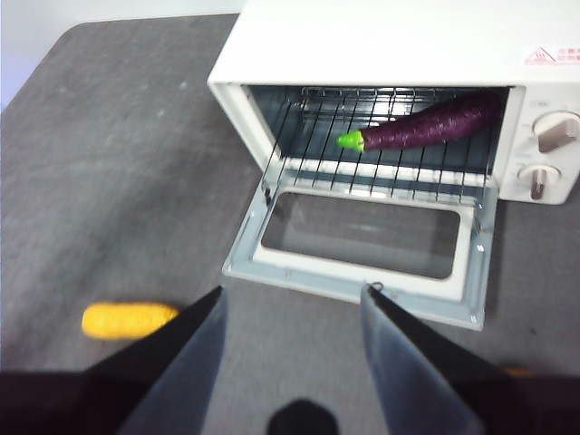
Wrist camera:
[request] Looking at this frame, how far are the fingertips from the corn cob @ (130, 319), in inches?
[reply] approximately 16.8in
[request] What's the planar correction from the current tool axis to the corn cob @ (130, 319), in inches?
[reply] left by 7.9in, down by 8.8in
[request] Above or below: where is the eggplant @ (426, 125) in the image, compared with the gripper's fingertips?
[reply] above
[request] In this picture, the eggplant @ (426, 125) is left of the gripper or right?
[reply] right
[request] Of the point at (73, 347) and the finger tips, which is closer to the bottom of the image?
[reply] the point at (73, 347)
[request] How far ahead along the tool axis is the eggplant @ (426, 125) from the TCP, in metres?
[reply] approximately 0.317m
